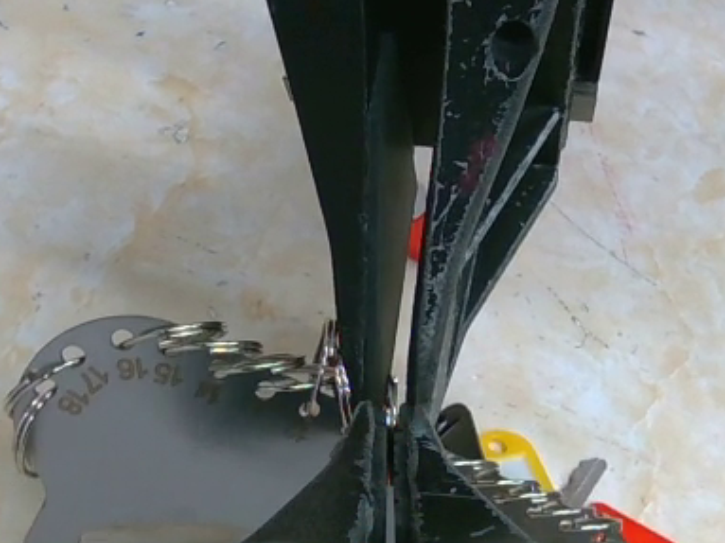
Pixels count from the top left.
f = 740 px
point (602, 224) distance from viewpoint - 30.6 centimetres
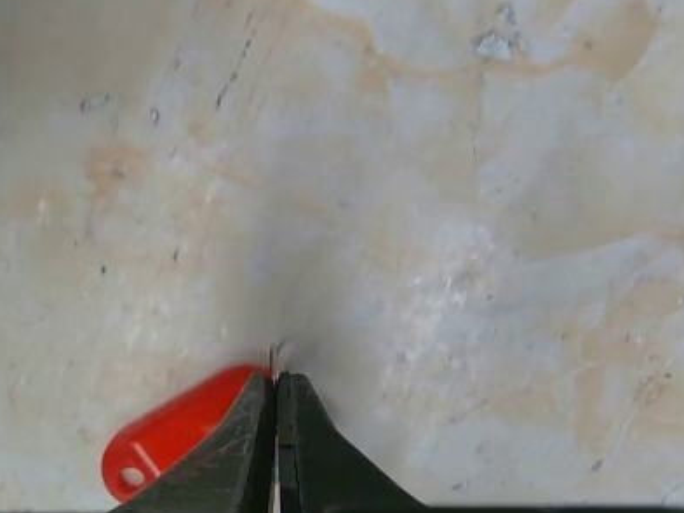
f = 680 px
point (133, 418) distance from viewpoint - 15.5 centimetres
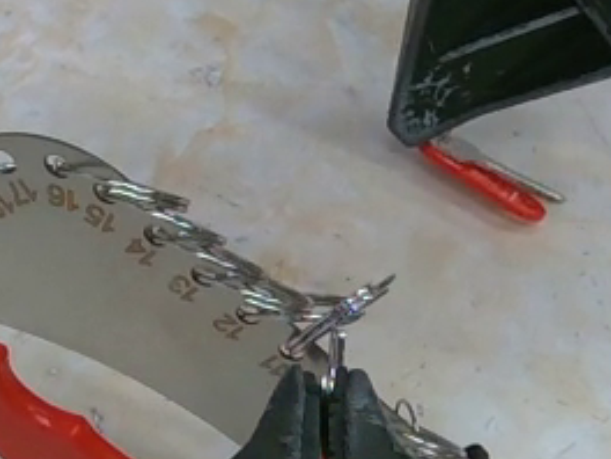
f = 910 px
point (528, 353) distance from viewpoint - 26.7 centimetres
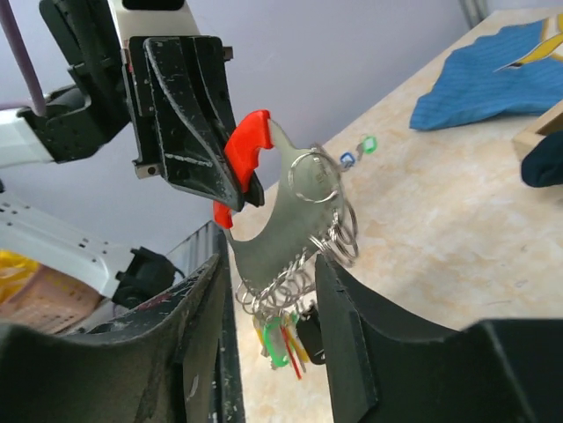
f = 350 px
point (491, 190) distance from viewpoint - 38.6 centimetres
